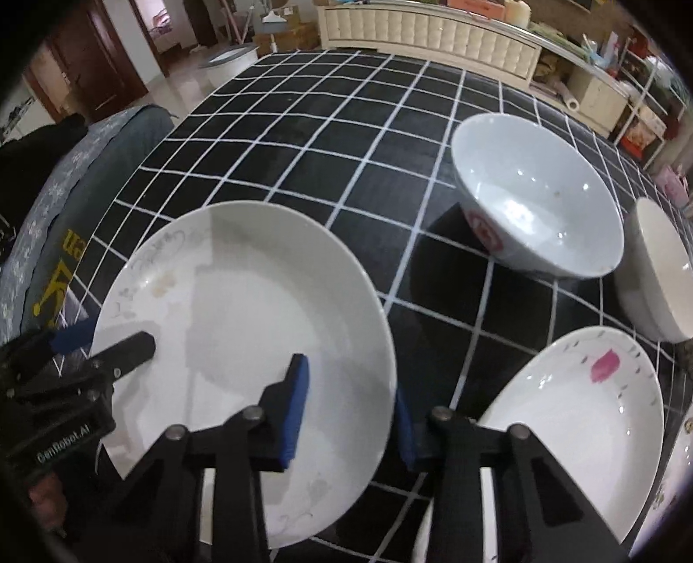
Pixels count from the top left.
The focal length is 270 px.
The nearer to the camera, of point <426, 428> and point <358, 404>, is point <426, 428>.
Point <451, 174> is at a depth of 172 mm.
Along the camera's viewing axis, point <236, 407> is 117 mm out.
